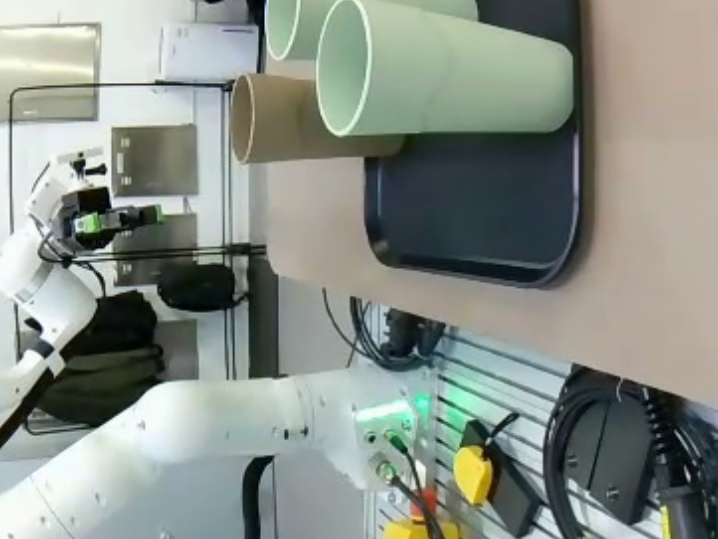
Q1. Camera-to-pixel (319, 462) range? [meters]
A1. 3.54 m

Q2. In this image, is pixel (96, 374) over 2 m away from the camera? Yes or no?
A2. yes

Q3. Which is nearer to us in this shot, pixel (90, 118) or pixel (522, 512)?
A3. pixel (522, 512)

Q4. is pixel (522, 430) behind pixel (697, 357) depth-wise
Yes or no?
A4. yes

